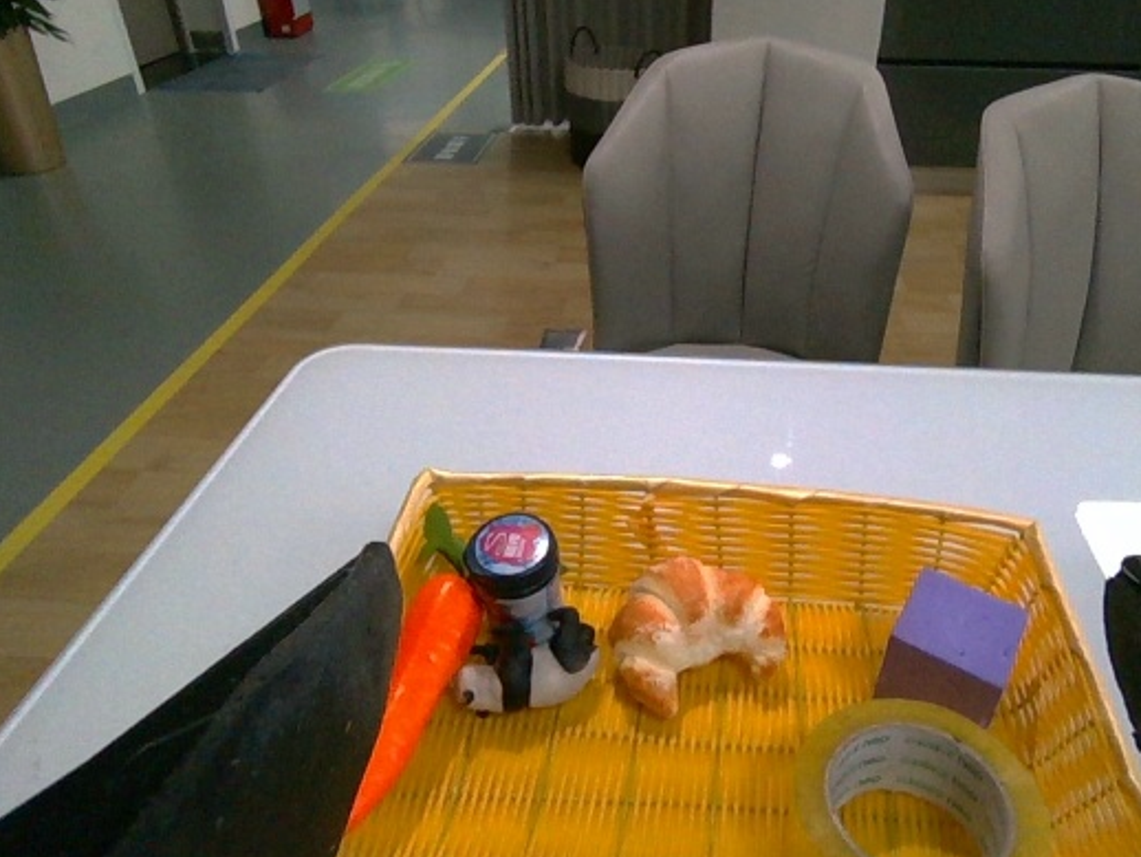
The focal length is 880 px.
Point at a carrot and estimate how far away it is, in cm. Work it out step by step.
Position in the image: (437, 635)
Edge pixels: (356, 825), (461, 580)
Apparent span = sqrt((461 - 356)^2 + (825 - 580)^2) = 267 px
Actual span: about 12.5 cm
Depth = focal length * actual span / apparent span = 880 * 12.5 / 267 = 41.2 cm
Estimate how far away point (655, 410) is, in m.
0.762
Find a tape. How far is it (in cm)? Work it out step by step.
Position in the image: (882, 745)
Edge pixels: (794, 805), (1042, 805)
Apparent span = 1042 - 794 = 248 px
Actual span: about 10.7 cm
Depth = focal length * actual span / apparent span = 880 * 10.7 / 248 = 38.0 cm
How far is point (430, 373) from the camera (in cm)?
81.0
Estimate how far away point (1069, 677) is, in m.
0.445
